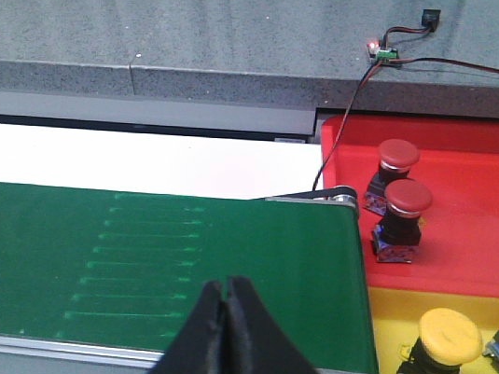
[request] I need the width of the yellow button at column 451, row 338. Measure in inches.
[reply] 1.4
